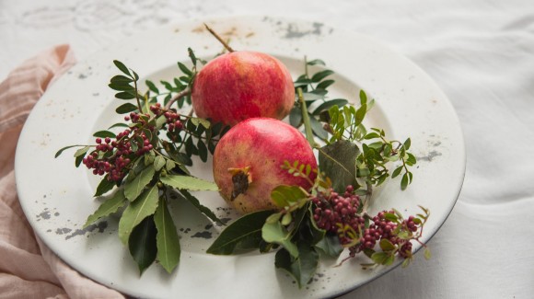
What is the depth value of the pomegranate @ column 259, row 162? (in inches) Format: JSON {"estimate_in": 28.7}
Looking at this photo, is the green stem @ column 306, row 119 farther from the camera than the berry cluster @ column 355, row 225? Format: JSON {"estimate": true}
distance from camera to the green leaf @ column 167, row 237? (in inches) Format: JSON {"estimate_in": 28.2}
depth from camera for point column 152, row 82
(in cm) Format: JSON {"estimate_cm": 92.8}
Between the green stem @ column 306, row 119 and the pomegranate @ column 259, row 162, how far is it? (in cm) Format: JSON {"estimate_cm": 11.1}
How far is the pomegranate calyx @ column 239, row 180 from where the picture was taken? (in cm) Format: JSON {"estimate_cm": 72.6}
